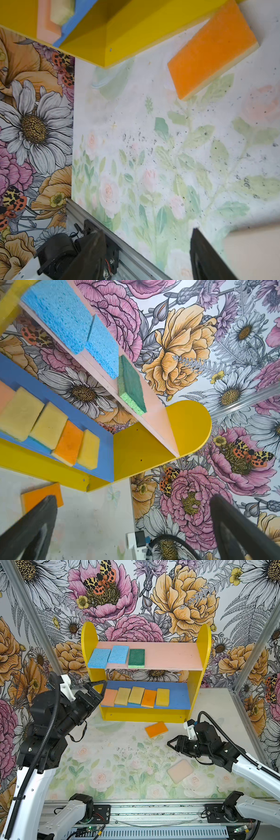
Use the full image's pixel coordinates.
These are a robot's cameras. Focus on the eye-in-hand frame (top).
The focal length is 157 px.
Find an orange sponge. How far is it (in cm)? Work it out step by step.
Location: (211, 50)
Edges: (195, 33), (224, 72)
Size in the image = sqrt((224 - 195)^2 + (72 - 33)^2) = 49 px
Real size ≈ 7.3 cm
Depth = focal length * real size / size in the image = 157 * 7.3 / 49 = 23.4 cm
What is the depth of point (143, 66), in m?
0.347
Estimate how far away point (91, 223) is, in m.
0.510
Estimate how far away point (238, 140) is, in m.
0.212
